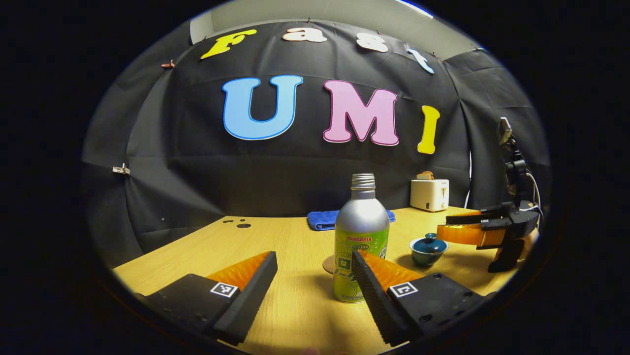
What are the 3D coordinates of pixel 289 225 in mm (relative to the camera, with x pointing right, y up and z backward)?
(-92, -182, -532)

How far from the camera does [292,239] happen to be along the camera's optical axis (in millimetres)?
403

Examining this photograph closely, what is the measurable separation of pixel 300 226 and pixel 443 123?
1.038 meters

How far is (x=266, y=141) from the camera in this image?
1.829ft

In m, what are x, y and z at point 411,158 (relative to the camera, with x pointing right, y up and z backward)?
(0.484, 0.121, -0.681)

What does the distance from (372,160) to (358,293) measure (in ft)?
1.954

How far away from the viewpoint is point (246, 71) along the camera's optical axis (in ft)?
1.572

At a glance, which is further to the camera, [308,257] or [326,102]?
[326,102]

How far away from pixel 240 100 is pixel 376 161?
644mm

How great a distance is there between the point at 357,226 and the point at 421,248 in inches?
6.55

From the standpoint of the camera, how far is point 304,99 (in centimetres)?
54.8

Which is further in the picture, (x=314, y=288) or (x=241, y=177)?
(x=241, y=177)

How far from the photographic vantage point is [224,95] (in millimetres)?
490

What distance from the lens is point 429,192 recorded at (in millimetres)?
611

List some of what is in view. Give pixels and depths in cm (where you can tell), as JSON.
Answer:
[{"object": "round brown coaster", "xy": [329, 265], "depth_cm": 26.7}, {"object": "wooden table", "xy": [295, 305]}]

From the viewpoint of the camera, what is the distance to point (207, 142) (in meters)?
0.518

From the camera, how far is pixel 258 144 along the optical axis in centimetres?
55.6
